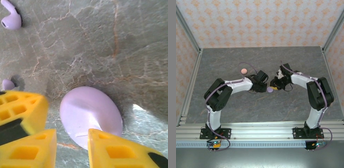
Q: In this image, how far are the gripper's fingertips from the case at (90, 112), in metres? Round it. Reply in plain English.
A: The gap between the jaw tips and the case at (90, 112) is about 0.02 m.
